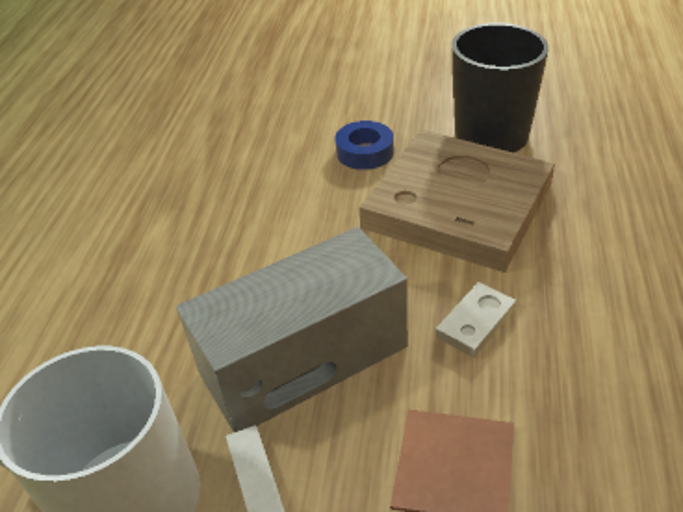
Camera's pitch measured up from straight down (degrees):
47
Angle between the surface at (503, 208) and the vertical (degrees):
90
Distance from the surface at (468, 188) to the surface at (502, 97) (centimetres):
10
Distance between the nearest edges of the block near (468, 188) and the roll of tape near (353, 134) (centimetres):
2
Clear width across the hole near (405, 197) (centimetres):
2
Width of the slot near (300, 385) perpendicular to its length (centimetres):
2
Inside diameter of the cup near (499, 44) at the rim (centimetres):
8
